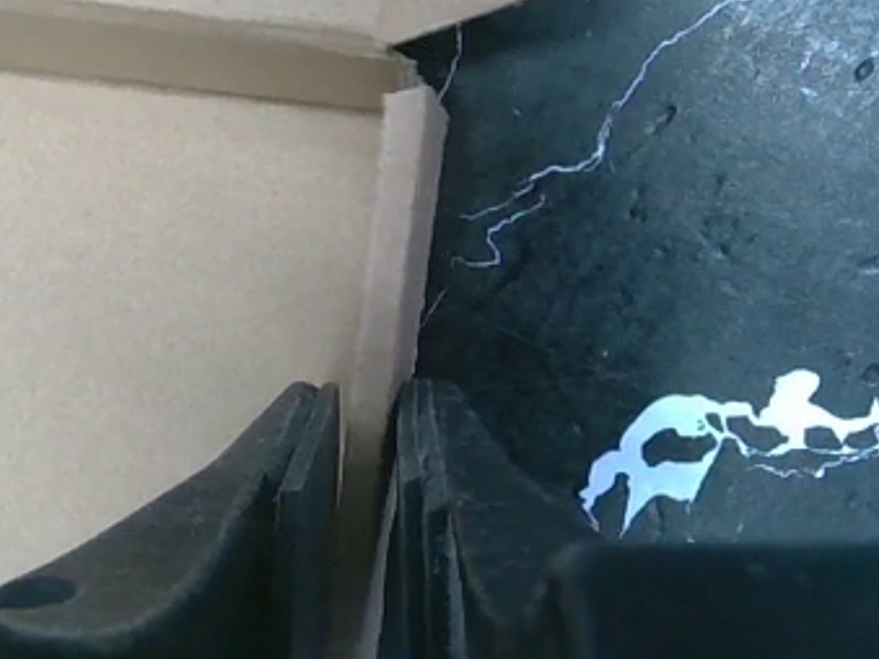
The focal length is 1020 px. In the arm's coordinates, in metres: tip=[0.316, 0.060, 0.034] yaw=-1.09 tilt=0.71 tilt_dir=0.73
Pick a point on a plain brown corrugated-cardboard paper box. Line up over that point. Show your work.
Plain brown corrugated-cardboard paper box: pixel (16, 149)
Going straight down, the gripper lands at: (364, 396)
Offset right in the picture ≈ -0.060 m
Offset up in the picture ≈ 0.034 m
Picture right, in the arm's axes = (cos(yaw), sin(yaw)) = (cos(-1.09), sin(-1.09)) = (0.462, -0.887)
Picture up, in the arm's axes = (-sin(yaw), cos(yaw)) = (0.887, 0.462)
Move = offset right × picture right + offset up × picture up = -0.060 × (0.462, -0.887) + 0.034 × (0.887, 0.462) = (0.002, 0.069) m
Target = tip + move = (0.316, 0.060) + (0.002, 0.069) = (0.318, 0.129) m
Distance to move = √(0.002² + 0.069²) = 0.069 m
Lined up before the move (within 0.02 m)? 0.069 ≥ 0.02, so no
